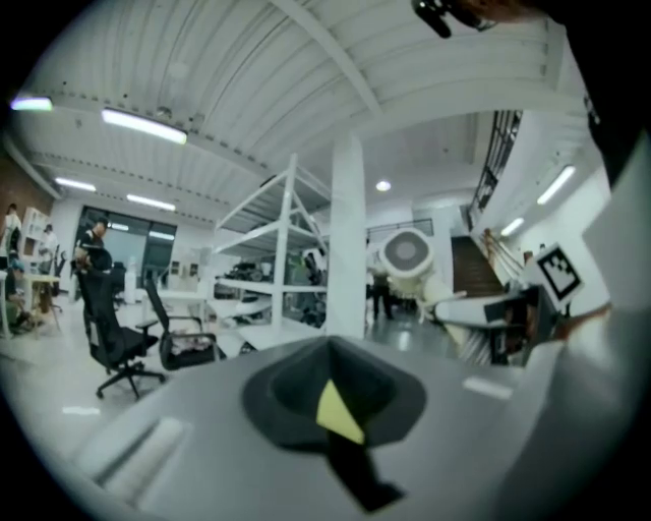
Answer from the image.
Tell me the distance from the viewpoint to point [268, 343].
0.98 meters

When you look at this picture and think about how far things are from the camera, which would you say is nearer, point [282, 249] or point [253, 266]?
point [282, 249]

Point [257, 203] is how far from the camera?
1.50 meters

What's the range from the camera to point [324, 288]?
1.25 meters

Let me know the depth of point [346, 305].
1.11 meters

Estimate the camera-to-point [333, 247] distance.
1.24 meters

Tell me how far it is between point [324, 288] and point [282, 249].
0.51 meters

